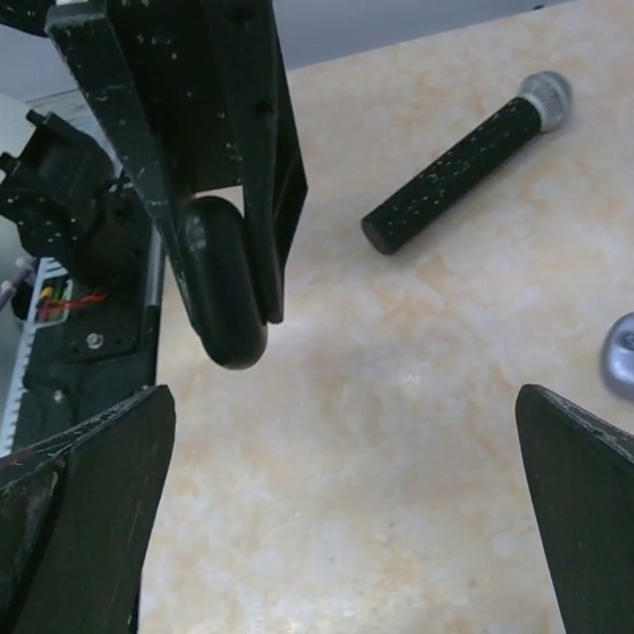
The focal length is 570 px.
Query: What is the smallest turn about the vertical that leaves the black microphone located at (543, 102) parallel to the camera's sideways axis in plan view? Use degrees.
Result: Roughly 36 degrees.
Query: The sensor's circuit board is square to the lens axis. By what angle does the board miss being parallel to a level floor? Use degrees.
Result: Roughly 35 degrees.
